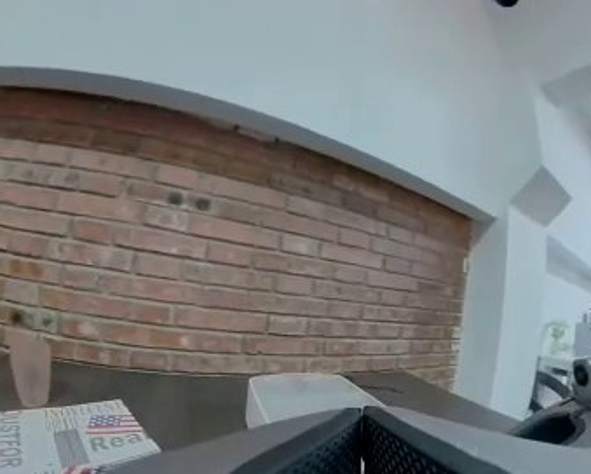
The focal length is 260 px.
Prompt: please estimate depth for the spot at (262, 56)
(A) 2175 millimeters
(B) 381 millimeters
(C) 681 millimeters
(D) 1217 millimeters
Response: C

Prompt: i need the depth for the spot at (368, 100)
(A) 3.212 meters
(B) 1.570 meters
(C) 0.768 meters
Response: C

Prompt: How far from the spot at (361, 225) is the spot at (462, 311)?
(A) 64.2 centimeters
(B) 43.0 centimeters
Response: A

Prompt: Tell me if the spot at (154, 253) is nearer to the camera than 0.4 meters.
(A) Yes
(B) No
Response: B

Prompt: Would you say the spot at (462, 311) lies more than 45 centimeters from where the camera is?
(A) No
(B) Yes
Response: B

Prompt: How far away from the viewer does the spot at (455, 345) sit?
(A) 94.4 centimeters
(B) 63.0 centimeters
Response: A

